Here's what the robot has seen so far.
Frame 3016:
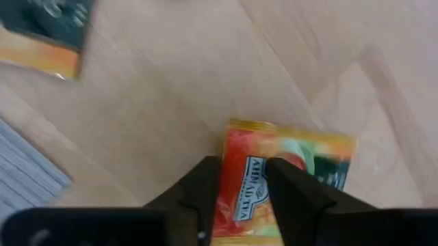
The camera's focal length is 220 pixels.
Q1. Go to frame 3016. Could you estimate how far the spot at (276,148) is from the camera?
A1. Its depth is about 96 mm.

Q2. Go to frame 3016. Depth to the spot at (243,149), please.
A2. 93 mm.

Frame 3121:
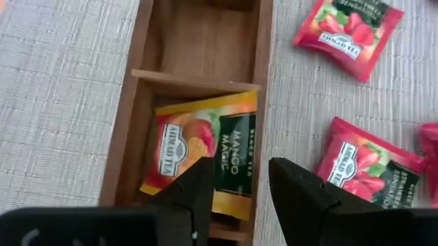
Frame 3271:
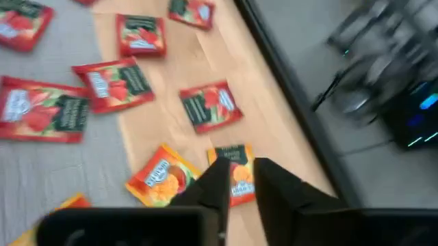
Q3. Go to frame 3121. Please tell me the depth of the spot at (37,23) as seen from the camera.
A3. Looks like 179 mm.

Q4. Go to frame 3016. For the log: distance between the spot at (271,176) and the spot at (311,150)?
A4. It's about 23 mm.

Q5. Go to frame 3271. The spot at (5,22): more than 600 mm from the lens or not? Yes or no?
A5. No

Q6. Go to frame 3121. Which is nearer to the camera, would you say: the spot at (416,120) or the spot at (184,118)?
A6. The spot at (184,118) sits closer.

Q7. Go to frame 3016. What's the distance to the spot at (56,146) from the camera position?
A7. Close to 82 mm.

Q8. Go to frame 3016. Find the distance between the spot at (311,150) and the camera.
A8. 100 mm, roughly.

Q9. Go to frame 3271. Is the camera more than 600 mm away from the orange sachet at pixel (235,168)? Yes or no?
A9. No

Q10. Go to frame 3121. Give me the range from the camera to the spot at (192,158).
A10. That's 128 mm.

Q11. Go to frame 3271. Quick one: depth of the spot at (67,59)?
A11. Somewhere near 258 mm.

